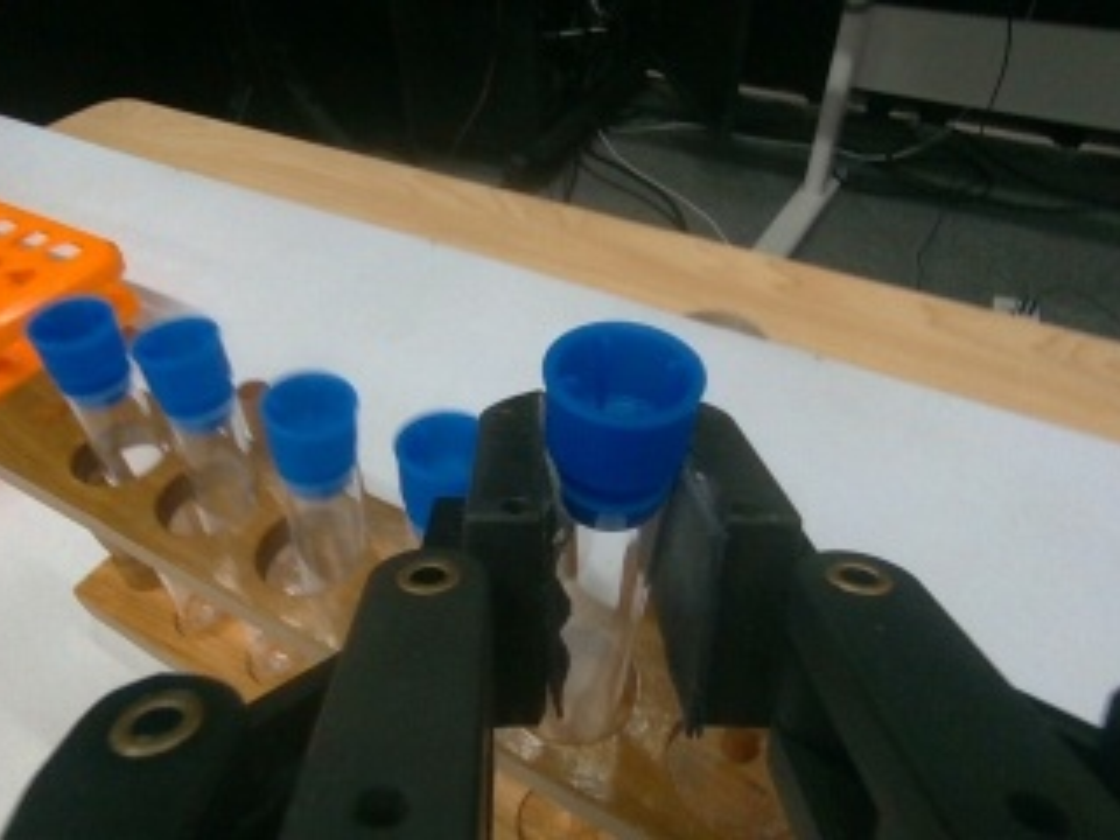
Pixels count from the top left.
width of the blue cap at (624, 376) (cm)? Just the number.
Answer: 1.3
